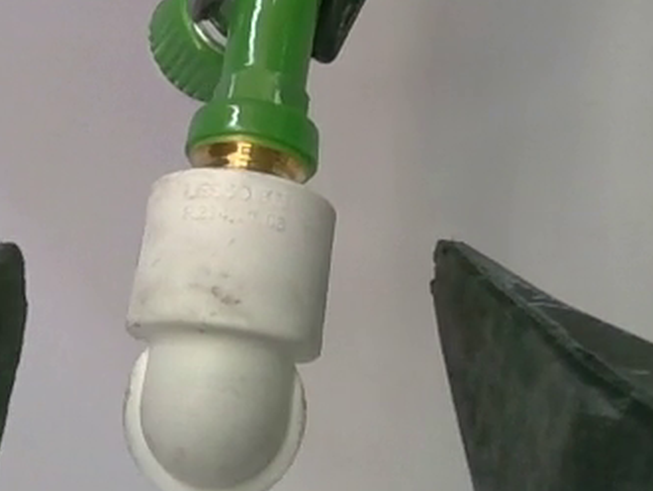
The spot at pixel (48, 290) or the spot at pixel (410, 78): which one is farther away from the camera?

spot at pixel (48, 290)

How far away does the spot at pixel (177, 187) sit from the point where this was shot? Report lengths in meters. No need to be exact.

0.14

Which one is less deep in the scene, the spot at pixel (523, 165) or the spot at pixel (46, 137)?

spot at pixel (523, 165)

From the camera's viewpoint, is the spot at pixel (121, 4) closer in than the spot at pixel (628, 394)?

no

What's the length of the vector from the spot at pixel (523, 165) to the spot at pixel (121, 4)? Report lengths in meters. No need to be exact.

0.45

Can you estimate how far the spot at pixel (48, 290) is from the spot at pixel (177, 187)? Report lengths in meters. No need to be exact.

0.60

